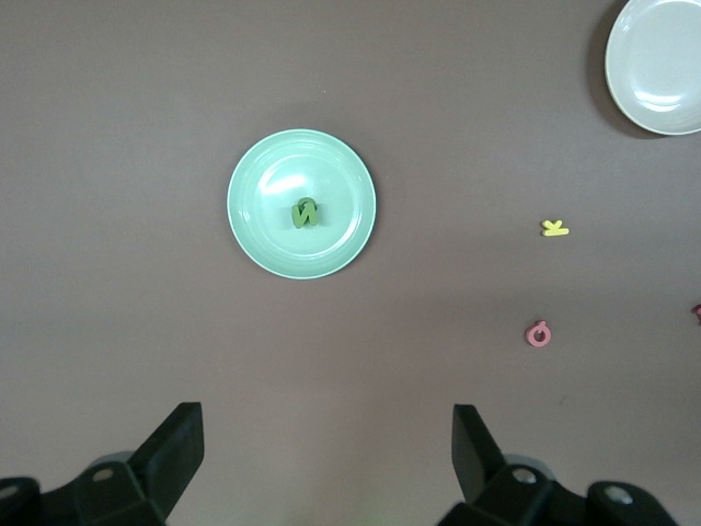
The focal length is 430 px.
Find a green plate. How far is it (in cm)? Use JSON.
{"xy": [300, 199], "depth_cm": 58.8}
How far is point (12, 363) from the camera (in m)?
0.632
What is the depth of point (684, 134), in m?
0.563
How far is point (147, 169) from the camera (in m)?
0.587
